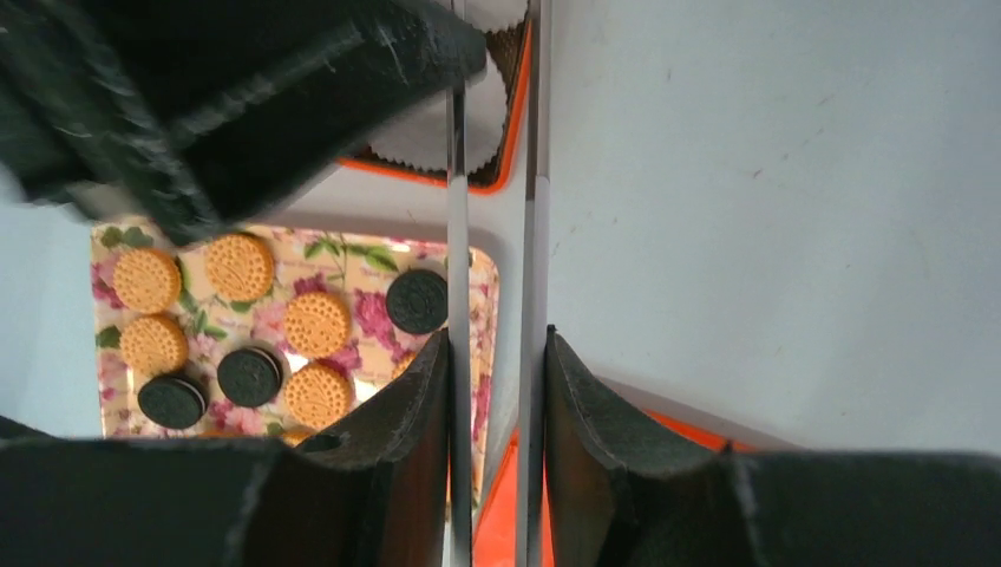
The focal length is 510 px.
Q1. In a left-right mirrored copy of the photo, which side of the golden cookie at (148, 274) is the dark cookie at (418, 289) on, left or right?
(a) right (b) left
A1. b

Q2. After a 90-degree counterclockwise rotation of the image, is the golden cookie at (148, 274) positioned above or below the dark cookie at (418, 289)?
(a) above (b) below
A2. b

